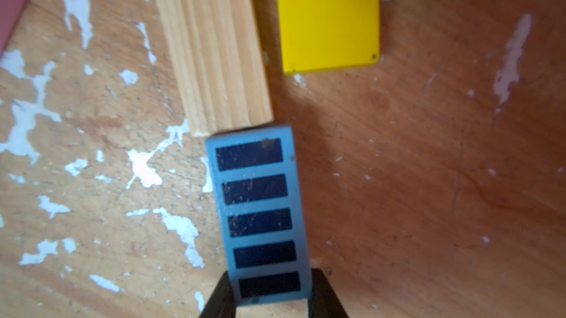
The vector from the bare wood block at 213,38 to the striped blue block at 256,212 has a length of 6 centimetres.
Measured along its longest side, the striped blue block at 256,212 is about 6 centimetres.
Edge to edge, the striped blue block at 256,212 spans 3 centimetres.
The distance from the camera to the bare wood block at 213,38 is 8 centimetres.
